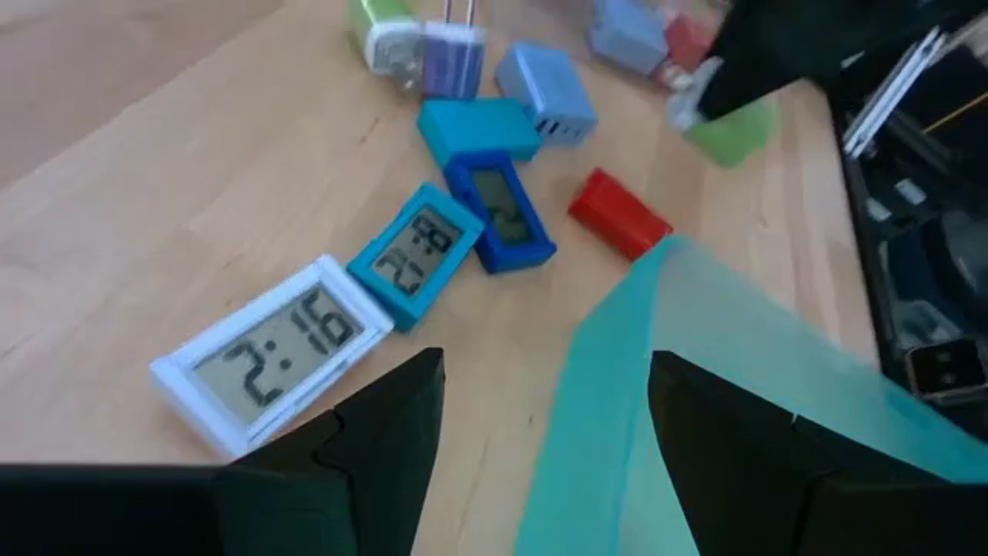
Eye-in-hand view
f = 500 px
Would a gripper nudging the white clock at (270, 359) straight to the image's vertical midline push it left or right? Right
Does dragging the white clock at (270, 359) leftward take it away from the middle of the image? Yes
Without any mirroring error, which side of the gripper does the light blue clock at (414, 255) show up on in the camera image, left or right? Left
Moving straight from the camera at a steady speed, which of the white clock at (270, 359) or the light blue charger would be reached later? The light blue charger
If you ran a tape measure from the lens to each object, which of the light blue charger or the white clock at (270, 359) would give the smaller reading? The white clock
